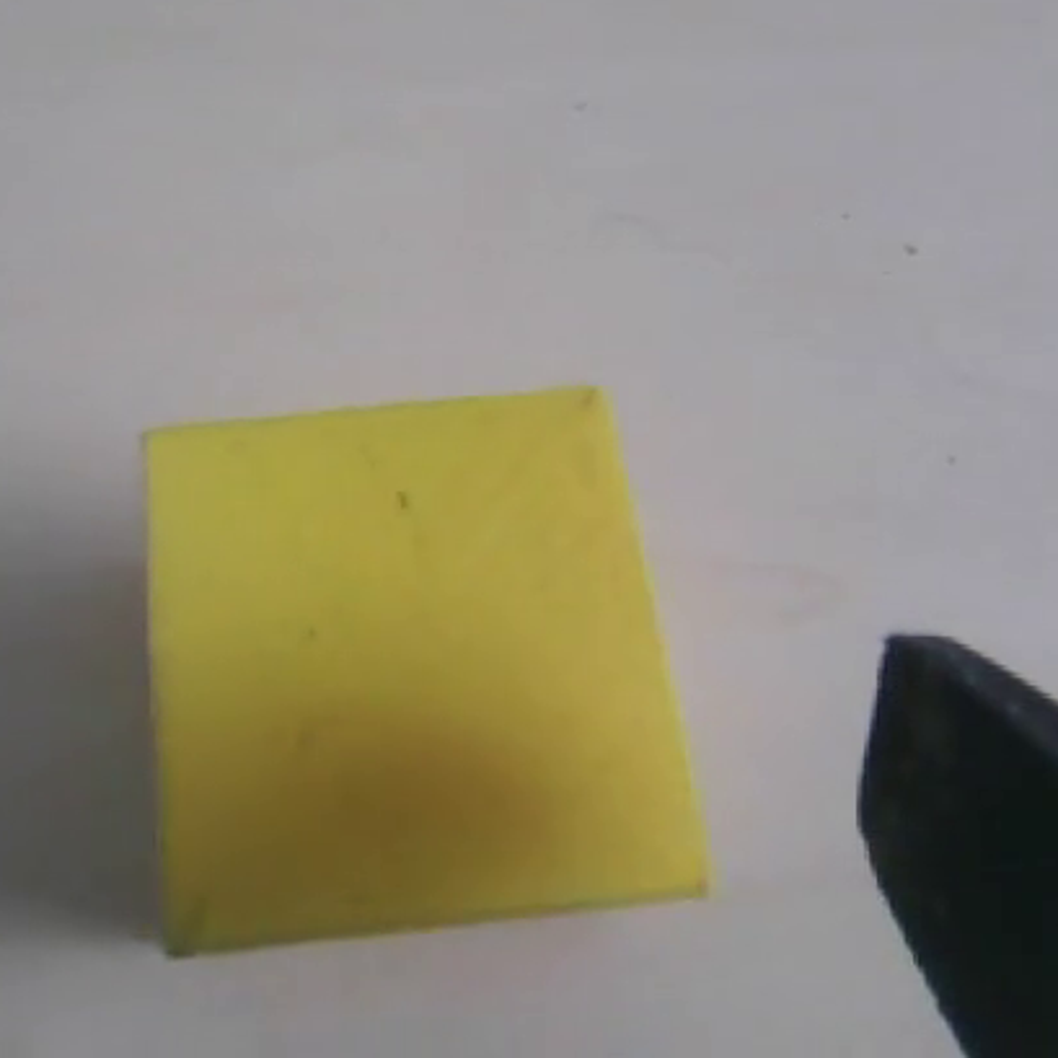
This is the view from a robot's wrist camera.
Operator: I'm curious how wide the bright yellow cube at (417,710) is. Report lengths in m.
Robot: About 0.058 m across.
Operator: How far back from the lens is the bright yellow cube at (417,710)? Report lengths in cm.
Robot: Depth: 14.5 cm.
